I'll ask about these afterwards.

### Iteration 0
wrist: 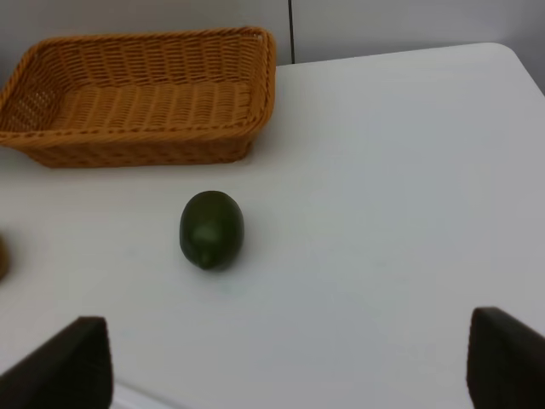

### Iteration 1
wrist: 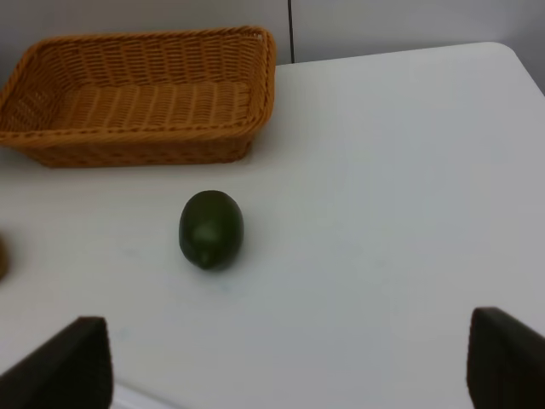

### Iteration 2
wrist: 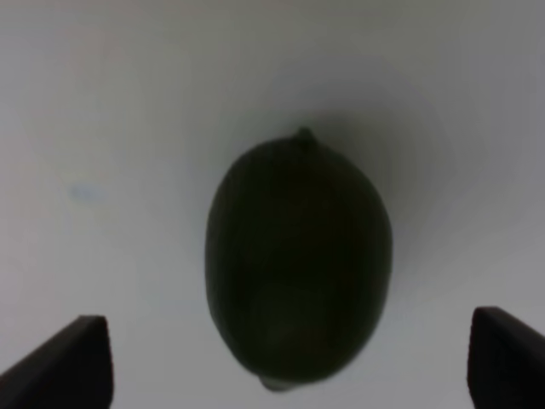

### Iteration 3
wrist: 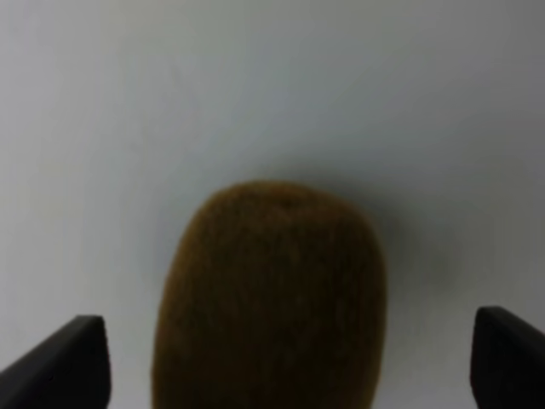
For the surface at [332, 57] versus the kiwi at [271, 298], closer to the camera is the kiwi at [271, 298].
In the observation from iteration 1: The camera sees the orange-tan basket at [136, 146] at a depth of 50 centimetres.
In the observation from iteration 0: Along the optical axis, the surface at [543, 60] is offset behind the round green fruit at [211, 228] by 25 centimetres.
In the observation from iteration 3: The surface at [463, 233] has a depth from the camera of 15 centimetres.
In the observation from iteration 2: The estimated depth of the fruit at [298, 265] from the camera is 14 centimetres.
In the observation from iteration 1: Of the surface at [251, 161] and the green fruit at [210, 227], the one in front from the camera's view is the green fruit at [210, 227].
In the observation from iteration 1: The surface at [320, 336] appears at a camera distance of 40 centimetres.
